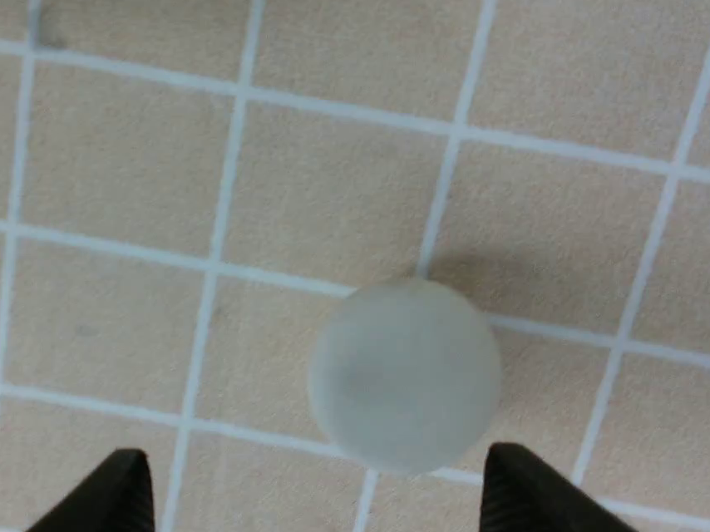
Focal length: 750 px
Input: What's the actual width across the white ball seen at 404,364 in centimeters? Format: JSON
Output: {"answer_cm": 3.9}
